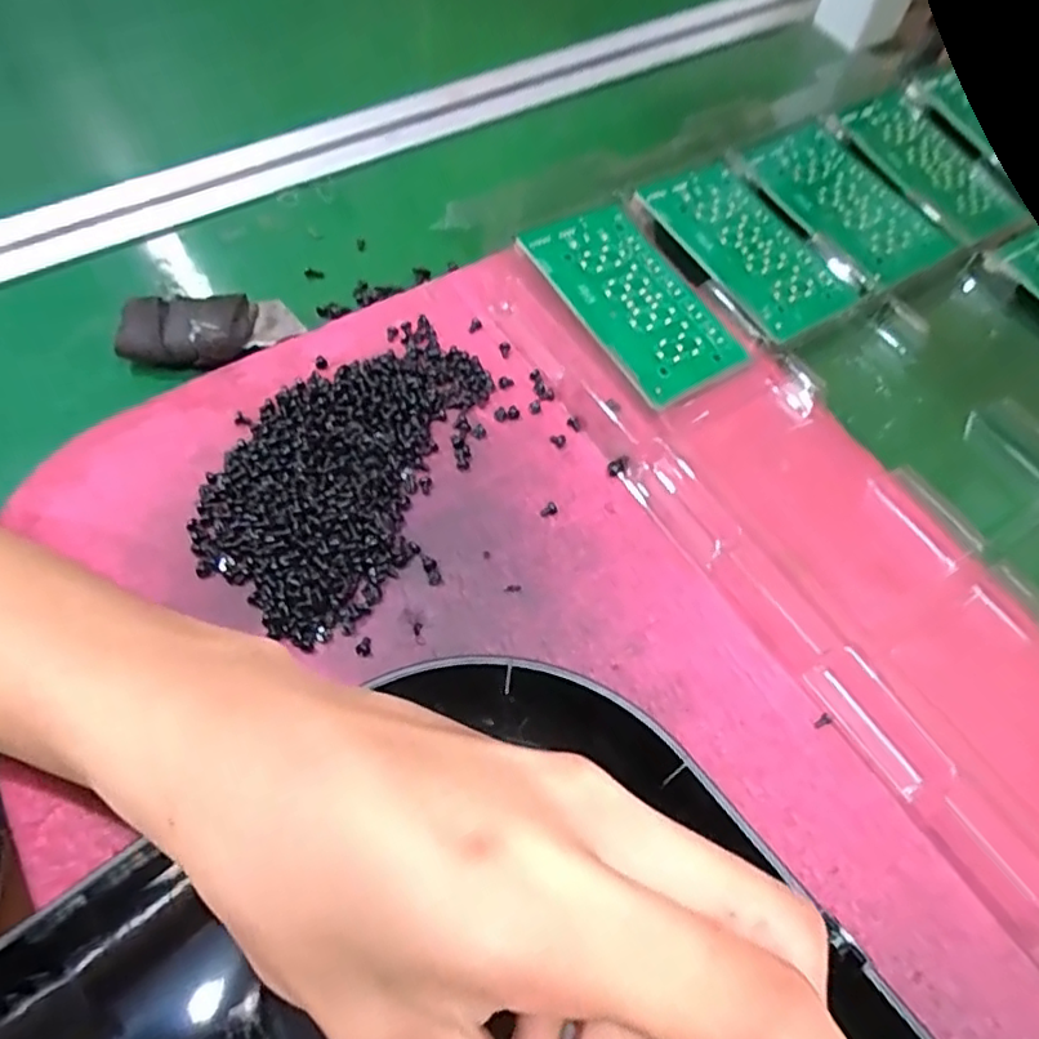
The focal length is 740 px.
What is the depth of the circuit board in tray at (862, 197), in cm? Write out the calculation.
Endpoints: (771, 141), (921, 271)
Real size ≈ 10.4 cm
Size in pixels = √((921 - 771)² + (271 - 141)²) = 198 px
Depth = focal length · real size / size in pixels = 740 · 10.4 / 198 = 38.9 cm
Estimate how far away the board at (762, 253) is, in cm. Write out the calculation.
Endpoints: (675, 176), (823, 322)
Real size ≈ 9.9 cm
Size in pixels = √((823 - 675)² + (322 - 176)²) = 208 px
Depth = focal length · real size / size in pixels = 740 · 9.9 / 208 = 35.2 cm
